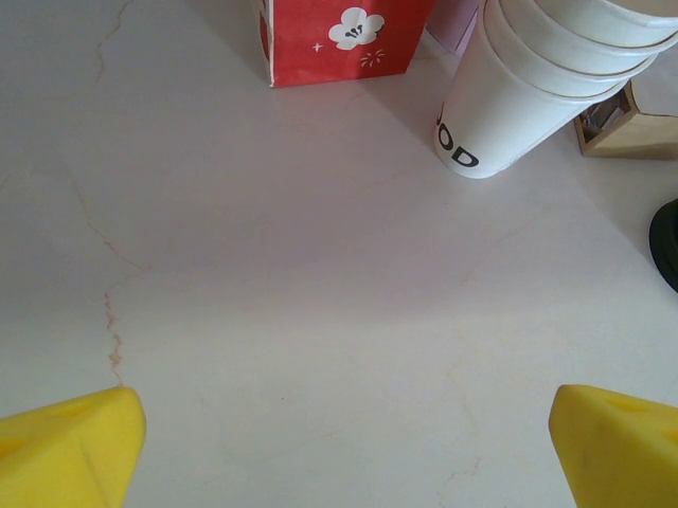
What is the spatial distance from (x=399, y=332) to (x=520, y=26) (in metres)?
0.180

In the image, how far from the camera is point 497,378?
0.879 feet

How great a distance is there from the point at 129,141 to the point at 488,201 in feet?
0.848

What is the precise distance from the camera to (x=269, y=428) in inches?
9.54

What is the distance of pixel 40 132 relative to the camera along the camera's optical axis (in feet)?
0.914

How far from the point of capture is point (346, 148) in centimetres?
30.5

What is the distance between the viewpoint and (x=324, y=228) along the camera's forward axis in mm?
284

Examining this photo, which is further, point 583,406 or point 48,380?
point 48,380

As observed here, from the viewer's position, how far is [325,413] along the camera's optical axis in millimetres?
249

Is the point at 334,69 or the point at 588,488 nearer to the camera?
the point at 588,488

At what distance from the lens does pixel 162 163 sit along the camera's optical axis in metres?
0.283

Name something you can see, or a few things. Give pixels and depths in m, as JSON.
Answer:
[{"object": "table", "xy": [265, 295], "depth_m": 0.265}]

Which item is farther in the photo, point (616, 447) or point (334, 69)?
point (334, 69)

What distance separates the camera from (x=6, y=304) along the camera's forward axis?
0.244m

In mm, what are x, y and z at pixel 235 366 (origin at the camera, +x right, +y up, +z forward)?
(-62, -68, 250)

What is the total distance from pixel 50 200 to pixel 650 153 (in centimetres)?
44.0

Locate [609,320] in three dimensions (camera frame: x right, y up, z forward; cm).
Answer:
(19.0, -4.7, 29.0)

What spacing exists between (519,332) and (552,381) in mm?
37
